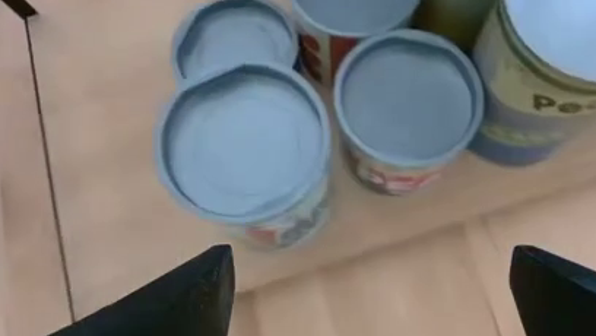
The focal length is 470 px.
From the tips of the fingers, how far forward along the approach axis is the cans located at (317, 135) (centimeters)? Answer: 7.8 cm
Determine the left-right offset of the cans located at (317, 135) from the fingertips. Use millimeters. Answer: 18 mm to the left
